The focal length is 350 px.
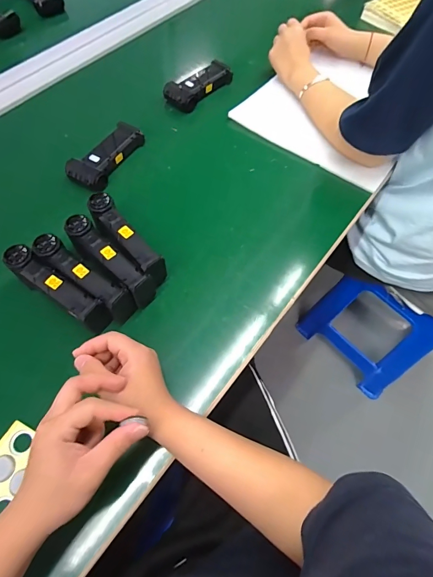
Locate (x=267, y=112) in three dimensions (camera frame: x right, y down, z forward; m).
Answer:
(0.101, -0.351, 0.688)

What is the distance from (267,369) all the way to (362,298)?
0.432 metres

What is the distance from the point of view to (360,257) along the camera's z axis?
75.7cm

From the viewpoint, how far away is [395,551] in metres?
0.256

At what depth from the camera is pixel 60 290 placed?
0.456 m

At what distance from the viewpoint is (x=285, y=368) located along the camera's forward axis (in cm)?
120.2

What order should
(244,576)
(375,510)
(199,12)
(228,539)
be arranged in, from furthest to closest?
(199,12), (228,539), (244,576), (375,510)

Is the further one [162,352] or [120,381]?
[162,352]

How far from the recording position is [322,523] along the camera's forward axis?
32.3cm

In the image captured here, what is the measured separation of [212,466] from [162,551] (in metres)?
0.220

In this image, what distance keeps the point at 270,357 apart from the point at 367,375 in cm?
31.3

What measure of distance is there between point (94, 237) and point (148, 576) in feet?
1.520

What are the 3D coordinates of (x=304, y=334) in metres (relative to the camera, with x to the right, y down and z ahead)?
(0.317, 0.165, 1.239)

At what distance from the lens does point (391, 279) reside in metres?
0.753

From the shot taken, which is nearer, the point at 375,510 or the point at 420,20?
the point at 375,510

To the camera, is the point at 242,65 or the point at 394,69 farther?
the point at 242,65

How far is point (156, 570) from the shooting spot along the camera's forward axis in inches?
18.16

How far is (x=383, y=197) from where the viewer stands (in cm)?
68.3

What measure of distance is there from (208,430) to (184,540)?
8.64 inches

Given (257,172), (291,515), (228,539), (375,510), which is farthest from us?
(257,172)

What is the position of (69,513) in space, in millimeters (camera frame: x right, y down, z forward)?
(-134, 206, 315)

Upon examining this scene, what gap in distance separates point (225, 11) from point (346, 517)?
260.2 cm

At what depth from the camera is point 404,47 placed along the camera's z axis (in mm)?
456
